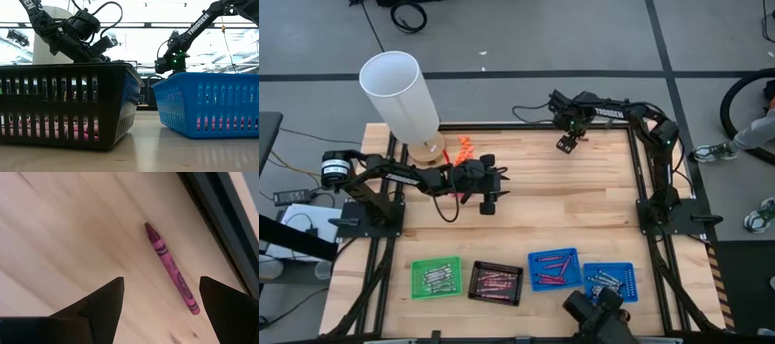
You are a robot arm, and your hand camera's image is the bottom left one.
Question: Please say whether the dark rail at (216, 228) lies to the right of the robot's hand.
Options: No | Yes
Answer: Yes

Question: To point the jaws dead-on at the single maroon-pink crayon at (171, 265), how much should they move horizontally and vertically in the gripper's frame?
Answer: Right: 0 centimetres / up: 1 centimetre

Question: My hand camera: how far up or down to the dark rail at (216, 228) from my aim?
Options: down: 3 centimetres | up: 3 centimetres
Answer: up: 3 centimetres

